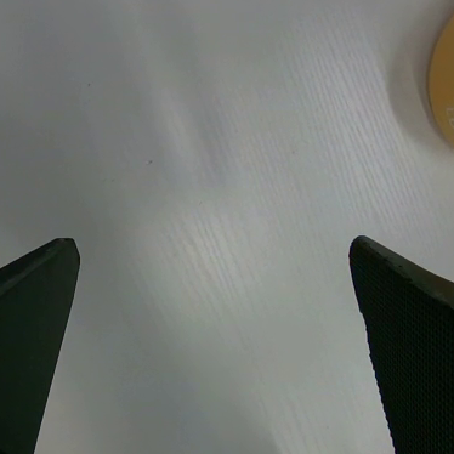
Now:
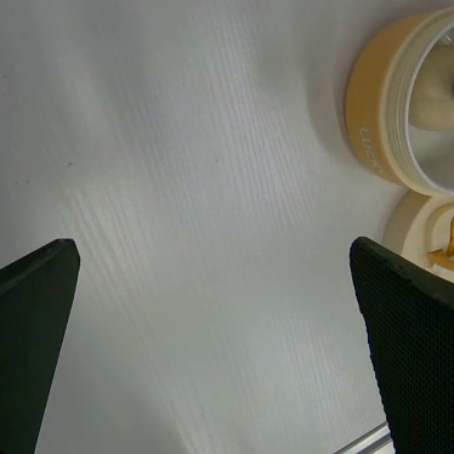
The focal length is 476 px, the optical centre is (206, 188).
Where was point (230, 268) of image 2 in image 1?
[314, 262]
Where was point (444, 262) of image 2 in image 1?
out of view
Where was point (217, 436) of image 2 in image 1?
[312, 439]
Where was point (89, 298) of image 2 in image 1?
[174, 291]
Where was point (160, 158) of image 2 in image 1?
[236, 152]
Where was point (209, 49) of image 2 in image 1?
[277, 42]
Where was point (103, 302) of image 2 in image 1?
[188, 296]
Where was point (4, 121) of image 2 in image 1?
[89, 126]
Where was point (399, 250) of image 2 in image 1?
out of view
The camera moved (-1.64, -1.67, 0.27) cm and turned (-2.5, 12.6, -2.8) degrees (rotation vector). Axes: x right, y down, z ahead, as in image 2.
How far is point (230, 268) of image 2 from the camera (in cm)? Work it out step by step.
Match in image 1: (314, 262)
Lens distortion: small
Corrected for the turn = (314, 262) rotated by (2.5, -12.6, 2.8) degrees = (204, 242)
Shift in x = 204 - 230 = -26 px
Pixels from centre = 204 - 206 = -2 px
Depth = (focal length * move right - pixels from centre * move ahead) / shift = (476 * (-1.64) - (-2) * 0.27) / (-26) = (-780.64 - (-0.54)) / (-26) = -780.1 / (-26) = 30.0 cm
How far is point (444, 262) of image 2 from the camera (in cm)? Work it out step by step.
Match in image 1: out of view, so can't triangulate
Depth by eye: about 34.1 cm
